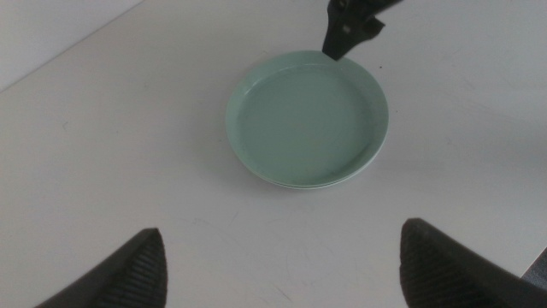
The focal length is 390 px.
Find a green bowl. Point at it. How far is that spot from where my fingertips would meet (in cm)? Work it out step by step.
Where the fingertips would meet: at (289, 248), depth ~ 11.9 cm
Green bowl: at (307, 120), depth ~ 47.3 cm
Forward = object depth - fingertip depth = 47.3 - 11.9 = 35.4 cm
Right of the fingertips ~ 3.2 cm
Down from the fingertips ~ -7.2 cm
Total distance = sqrt(forward**2 + right**2 + down**2) = sqrt(35.4**2 + 3.2**2 + (-7.2)**2) = 36.3 cm
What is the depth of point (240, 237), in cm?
41.5
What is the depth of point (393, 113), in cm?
46.9
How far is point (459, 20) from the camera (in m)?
0.53
